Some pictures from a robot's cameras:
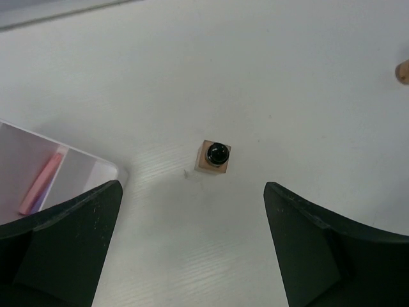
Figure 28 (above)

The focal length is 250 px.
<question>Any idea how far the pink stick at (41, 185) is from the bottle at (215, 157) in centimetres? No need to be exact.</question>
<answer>Approx. 21 cm</answer>
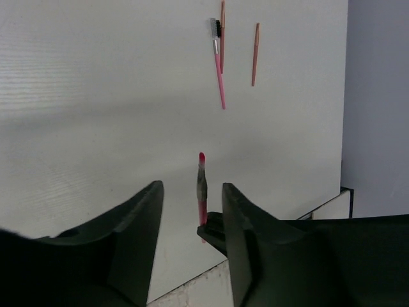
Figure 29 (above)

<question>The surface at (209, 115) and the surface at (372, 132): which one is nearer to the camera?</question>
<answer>The surface at (209, 115)</answer>
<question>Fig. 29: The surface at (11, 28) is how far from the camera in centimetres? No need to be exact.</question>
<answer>Approx. 24 cm</answer>
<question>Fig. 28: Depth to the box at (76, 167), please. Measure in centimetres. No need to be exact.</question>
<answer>Approx. 27 cm</answer>
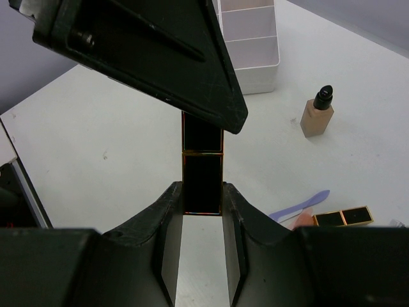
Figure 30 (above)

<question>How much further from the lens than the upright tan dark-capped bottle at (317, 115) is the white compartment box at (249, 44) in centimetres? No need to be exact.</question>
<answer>Approx. 6 cm</answer>
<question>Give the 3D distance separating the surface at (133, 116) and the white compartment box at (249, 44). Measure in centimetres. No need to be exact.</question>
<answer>Approx. 26 cm</answer>
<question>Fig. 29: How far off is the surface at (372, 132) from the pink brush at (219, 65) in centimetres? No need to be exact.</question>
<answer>Approx. 49 cm</answer>
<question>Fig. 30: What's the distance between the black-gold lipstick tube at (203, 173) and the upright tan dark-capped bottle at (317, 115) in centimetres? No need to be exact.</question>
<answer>Approx. 31 cm</answer>
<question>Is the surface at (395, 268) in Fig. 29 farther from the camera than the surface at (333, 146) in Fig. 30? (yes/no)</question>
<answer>No</answer>
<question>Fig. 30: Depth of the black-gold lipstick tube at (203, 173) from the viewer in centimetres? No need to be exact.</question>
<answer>Approx. 14 cm</answer>
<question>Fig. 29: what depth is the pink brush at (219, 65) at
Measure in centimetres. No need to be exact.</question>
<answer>Approx. 38 cm</answer>
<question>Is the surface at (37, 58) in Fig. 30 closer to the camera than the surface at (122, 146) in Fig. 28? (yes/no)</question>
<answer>No</answer>
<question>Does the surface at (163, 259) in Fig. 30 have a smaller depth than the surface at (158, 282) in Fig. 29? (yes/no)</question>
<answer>Yes</answer>
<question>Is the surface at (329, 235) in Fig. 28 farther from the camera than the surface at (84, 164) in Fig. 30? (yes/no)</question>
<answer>No</answer>
